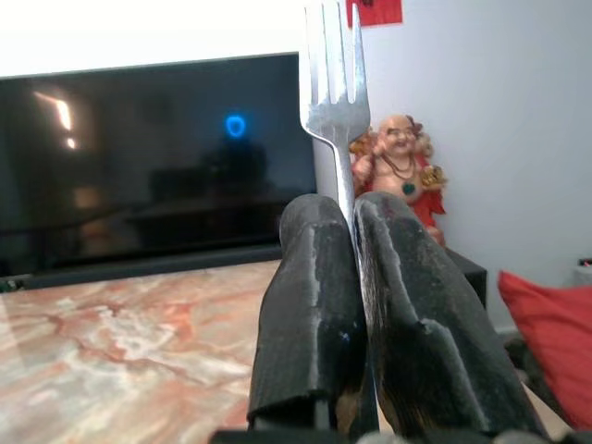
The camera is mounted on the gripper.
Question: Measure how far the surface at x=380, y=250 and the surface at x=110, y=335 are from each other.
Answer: 58.0 centimeters

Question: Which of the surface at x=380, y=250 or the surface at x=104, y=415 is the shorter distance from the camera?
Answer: The surface at x=380, y=250

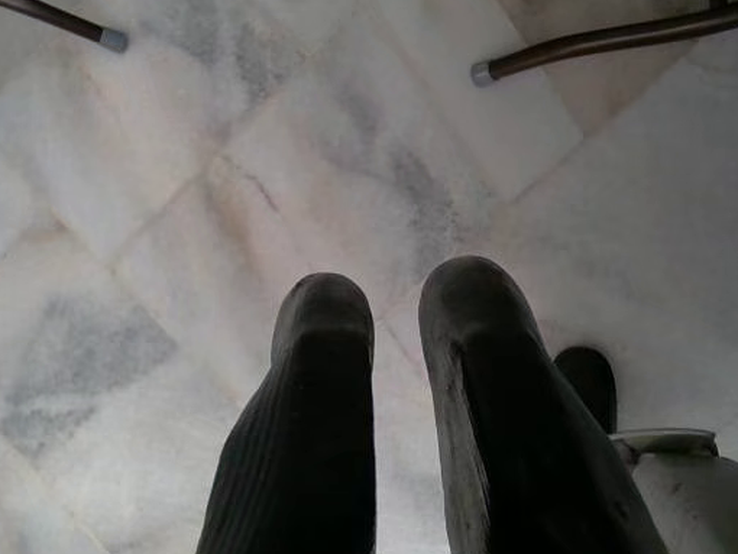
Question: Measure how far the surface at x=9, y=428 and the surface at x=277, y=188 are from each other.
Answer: 47.8 centimeters

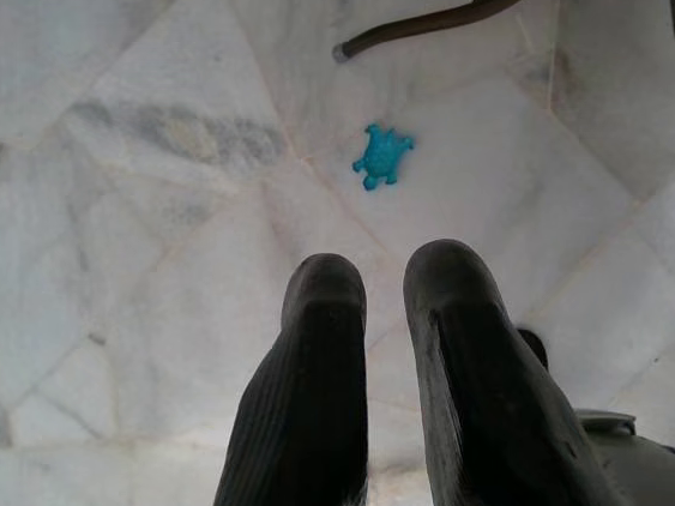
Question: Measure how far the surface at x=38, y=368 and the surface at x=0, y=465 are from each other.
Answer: 17.7 centimeters

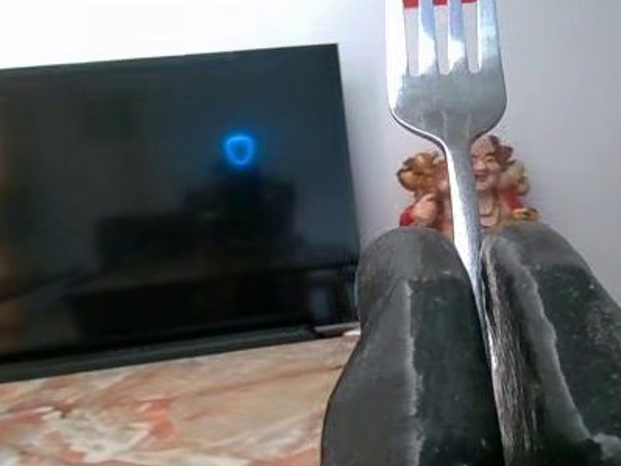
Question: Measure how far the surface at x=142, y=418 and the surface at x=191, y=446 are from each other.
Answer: 12.5 centimeters

